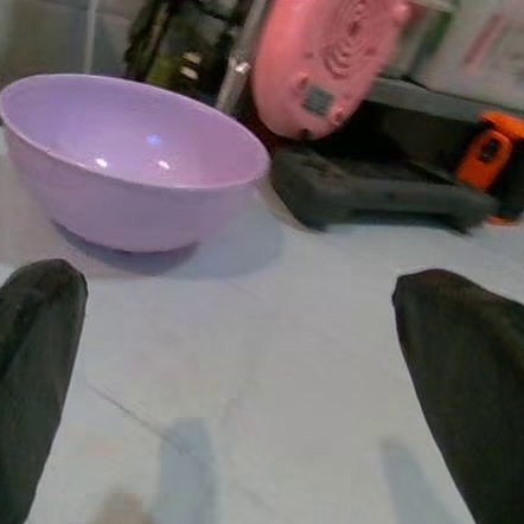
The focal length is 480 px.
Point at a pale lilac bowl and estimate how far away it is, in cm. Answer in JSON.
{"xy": [136, 166], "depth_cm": 31.4}
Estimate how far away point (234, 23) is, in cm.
40.1
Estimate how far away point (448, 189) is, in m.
0.40
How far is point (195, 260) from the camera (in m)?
0.29
